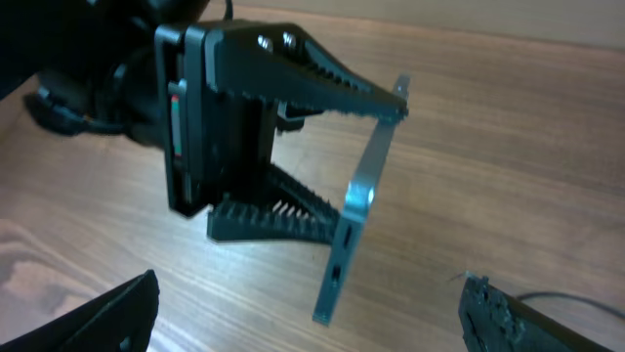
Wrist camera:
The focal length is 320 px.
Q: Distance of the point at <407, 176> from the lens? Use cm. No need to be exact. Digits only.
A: 47
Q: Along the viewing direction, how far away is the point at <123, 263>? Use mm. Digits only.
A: 503
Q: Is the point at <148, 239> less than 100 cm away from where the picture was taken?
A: yes
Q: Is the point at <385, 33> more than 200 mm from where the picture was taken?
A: yes
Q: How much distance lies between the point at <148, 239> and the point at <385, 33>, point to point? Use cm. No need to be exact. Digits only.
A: 54
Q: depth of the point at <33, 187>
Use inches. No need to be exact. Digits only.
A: 23
